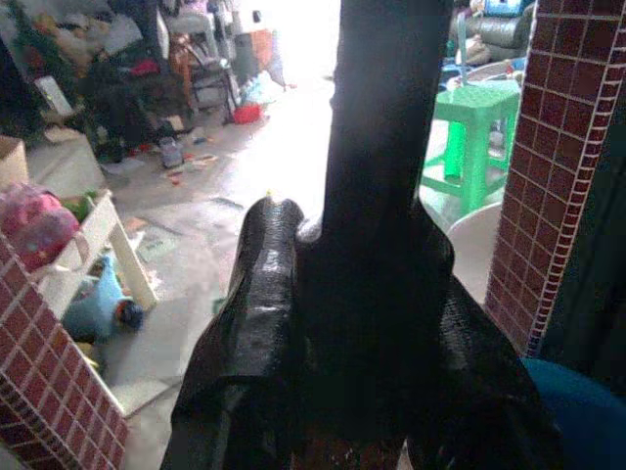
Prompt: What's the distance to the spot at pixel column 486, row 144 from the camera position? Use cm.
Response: Around 109.1 cm.

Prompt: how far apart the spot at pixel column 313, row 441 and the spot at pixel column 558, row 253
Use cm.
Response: Around 56.0 cm.

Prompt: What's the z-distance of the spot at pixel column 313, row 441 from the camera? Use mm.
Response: I'd say 69 mm.

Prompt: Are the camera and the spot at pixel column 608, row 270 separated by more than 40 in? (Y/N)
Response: N

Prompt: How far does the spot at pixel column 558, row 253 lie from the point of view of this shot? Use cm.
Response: Roughly 52.7 cm.

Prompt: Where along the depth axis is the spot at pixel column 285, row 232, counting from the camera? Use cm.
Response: Estimated at 8.3 cm.

